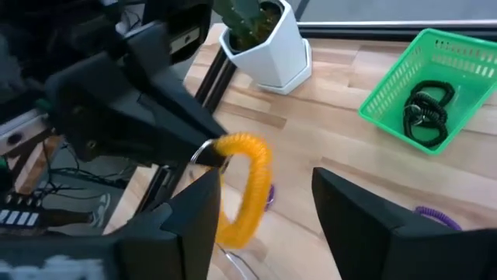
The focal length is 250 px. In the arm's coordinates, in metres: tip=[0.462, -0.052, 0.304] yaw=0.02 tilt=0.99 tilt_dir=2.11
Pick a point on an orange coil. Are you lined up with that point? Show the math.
Orange coil: pixel (248, 187)
Spot straight below the gripper: (271, 182)
Gap right in the picture ≈ -0.005 m
Gap up in the picture ≈ -0.003 m
Picture right, in the arm's axes = (cos(yaw), sin(yaw)) = (cos(0.02), sin(0.02)) = (1.000, 0.020)
Picture up, in the arm's axes = (-sin(yaw), cos(yaw)) = (-0.020, 1.000)
Move = gap right × picture right + gap up × picture up = -0.005 × (1.000, 0.020) + (-0.003) × (-0.020, 1.000) = (-0.005, -0.003) m
Goal = tip + move = (0.462, -0.052) + (-0.005, -0.003) = (0.457, -0.055) m
Distance to move = √((-0.005)² + (-0.003)²) = 0.006 m
Lined up (within 0.02 m)? 0.006 < 0.02, so yes
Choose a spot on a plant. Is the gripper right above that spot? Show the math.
Plant: pixel (267, 39)
Spot straight below the gripper: (271, 182)
Gap right in the picture ≈ -0.094 m
Gap up in the picture ≈ 0.285 m
Picture right, in the arm's axes = (cos(yaw), sin(yaw)) = (cos(0.02), sin(0.02)) = (1.000, 0.020)
Picture up, in the arm's axes = (-sin(yaw), cos(yaw)) = (-0.020, 1.000)
Move = gap right × picture right + gap up × picture up = -0.094 × (1.000, 0.020) + 0.285 × (-0.020, 1.000) = (-0.100, 0.283) m
Goal = tip + move = (0.462, -0.052) + (-0.100, 0.283) = (0.362, 0.231) m
Distance to move = √((-0.100)² + 0.283²) = 0.300 m
Lined up (within 0.02 m)? 0.300 ≥ 0.02, so no
